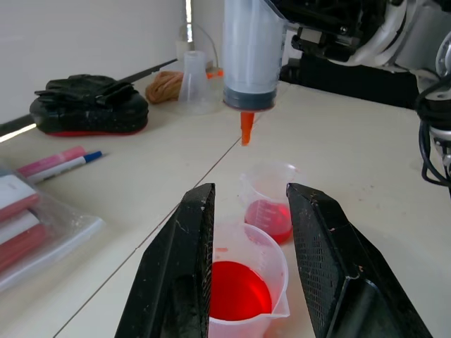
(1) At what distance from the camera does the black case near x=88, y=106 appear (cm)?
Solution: 50.9 centimetres
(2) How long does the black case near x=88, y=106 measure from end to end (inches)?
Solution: 8.5 inches
